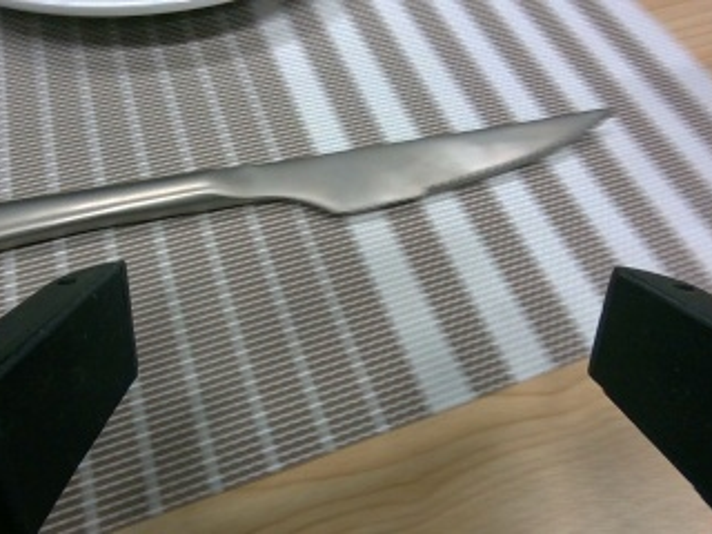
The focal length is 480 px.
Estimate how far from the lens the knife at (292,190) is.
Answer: roughly 5.3in
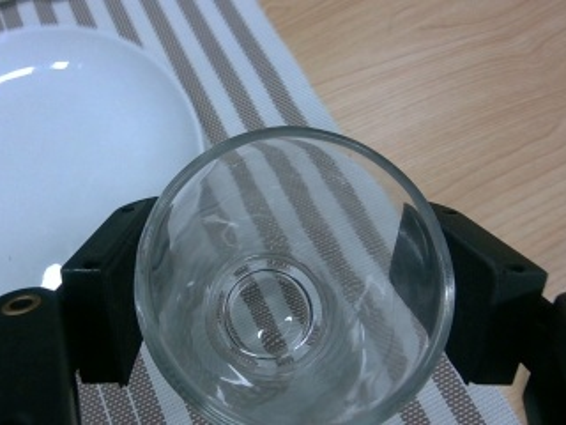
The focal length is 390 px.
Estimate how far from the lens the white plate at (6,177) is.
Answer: roughly 8.2in
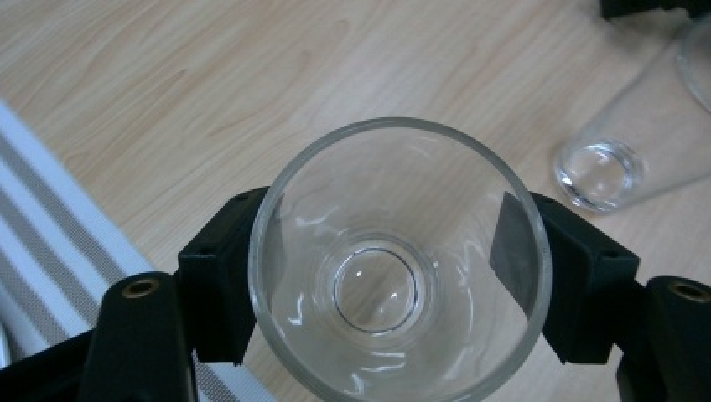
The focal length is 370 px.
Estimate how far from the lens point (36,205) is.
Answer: roughly 9.7in
